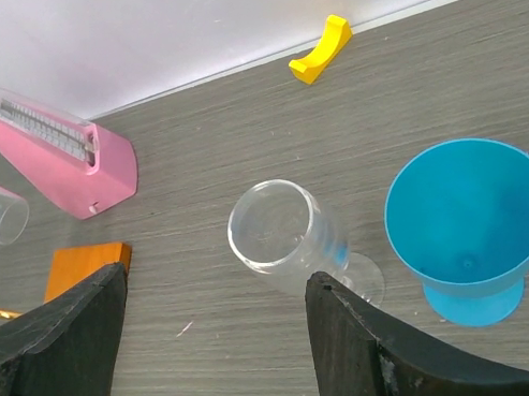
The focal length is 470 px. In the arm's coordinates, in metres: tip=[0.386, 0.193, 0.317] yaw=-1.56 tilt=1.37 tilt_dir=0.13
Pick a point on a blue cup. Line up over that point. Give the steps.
Blue cup: pixel (471, 199)
Where the gripper would land: (401, 387)
Offset right in the picture ~ 0.082 m
Offset up in the picture ~ 0.100 m
Picture right, in the arm's axes = (cos(yaw), sin(yaw)) = (cos(-1.56), sin(-1.56)) = (0.011, -1.000)
Picture up, in the arm's axes = (-sin(yaw), cos(yaw)) = (1.000, 0.011)
Move = offset right * picture right + offset up * picture up = 0.082 * (0.011, -1.000) + 0.100 * (1.000, 0.011) = (0.101, -0.081) m
Target = tip + move = (0.386, 0.193) + (0.101, -0.081) = (0.487, 0.112) m
Length of the move = sqrt(0.101**2 + (-0.081)**2) = 0.129 m
Lined up before moving (within 0.02 m)? 0.129 >= 0.02, so no
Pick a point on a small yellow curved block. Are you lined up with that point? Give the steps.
Small yellow curved block: pixel (306, 66)
Where the gripper would land: (401, 387)
Offset right in the picture ~ -0.039 m
Offset up in the picture ~ 0.341 m
Picture right, in the arm's axes = (cos(yaw), sin(yaw)) = (cos(-1.56), sin(-1.56)) = (0.011, -1.000)
Picture up, in the arm's axes = (-sin(yaw), cos(yaw)) = (1.000, 0.011)
Move = offset right * picture right + offset up * picture up = -0.039 * (0.011, -1.000) + 0.341 * (1.000, 0.011) = (0.341, 0.043) m
Target = tip + move = (0.386, 0.193) + (0.341, 0.043) = (0.727, 0.236) m
Length of the move = sqrt(0.341**2 + 0.043**2) = 0.344 m
Lined up (within 0.02 m)? 0.344 >= 0.02, so no
